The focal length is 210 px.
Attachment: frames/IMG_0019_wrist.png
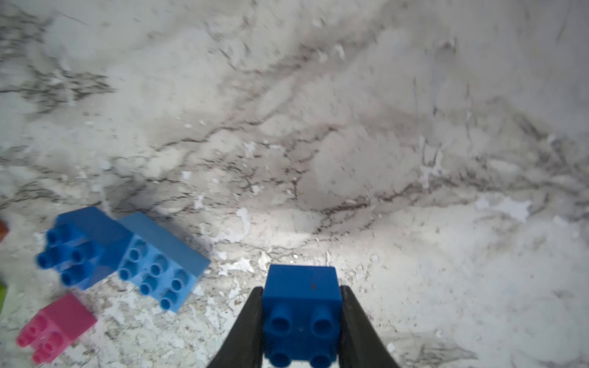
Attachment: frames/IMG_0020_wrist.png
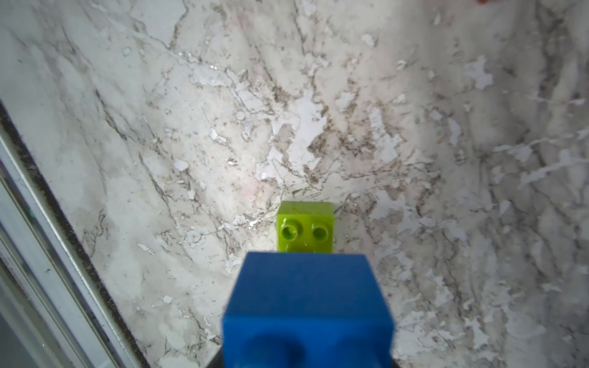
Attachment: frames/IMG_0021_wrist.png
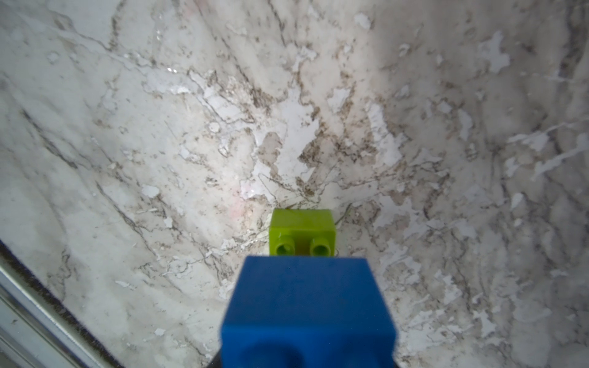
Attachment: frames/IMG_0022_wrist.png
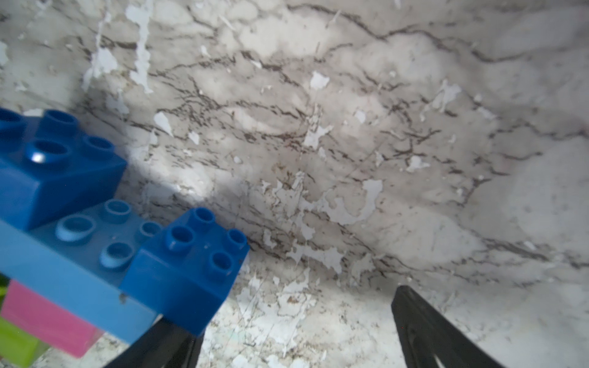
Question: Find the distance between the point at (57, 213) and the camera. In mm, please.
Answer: 71 mm.

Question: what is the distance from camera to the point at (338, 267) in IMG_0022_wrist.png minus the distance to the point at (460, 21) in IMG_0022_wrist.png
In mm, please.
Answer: 26 mm.

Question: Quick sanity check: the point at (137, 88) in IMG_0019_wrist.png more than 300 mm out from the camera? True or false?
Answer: False.

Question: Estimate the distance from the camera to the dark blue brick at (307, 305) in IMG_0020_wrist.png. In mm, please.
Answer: 60 mm.

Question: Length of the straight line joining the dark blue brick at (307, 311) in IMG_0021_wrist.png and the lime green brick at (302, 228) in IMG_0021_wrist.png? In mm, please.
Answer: 41 mm.

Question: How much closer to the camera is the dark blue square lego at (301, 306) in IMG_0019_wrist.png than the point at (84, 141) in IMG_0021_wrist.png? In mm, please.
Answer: 28 mm.

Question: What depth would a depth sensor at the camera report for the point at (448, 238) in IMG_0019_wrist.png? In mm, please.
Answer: 135 mm.

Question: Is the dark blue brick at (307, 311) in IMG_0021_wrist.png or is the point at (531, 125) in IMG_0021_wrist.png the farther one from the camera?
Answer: The point at (531, 125) in IMG_0021_wrist.png.

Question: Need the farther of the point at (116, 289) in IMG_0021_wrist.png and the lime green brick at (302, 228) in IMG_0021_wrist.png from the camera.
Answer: The point at (116, 289) in IMG_0021_wrist.png.

